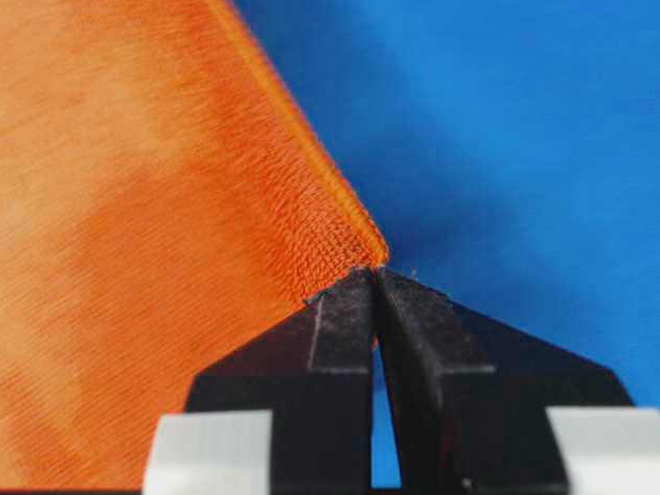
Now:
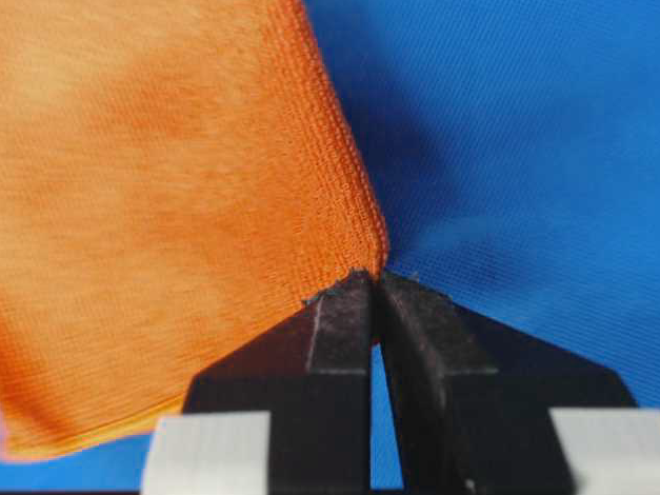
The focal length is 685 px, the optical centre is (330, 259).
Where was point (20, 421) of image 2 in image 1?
out of view
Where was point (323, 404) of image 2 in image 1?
on the gripper
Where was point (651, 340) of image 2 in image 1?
out of view
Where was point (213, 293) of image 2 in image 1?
out of view
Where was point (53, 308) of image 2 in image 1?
out of view
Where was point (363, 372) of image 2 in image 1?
on the gripper
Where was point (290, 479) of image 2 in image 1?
on the gripper
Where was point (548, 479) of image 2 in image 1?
on the gripper
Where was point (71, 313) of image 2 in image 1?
out of view
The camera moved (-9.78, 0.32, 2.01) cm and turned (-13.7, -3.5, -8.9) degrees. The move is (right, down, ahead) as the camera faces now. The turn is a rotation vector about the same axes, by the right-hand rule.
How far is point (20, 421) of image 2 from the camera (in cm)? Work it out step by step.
Match in image 1: out of view, so can't triangulate
Estimated depth ≈ 18.0 cm
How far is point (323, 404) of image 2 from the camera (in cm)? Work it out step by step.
Match in image 1: it moves with the camera, so can't triangulate
Estimated depth ≈ 7.9 cm
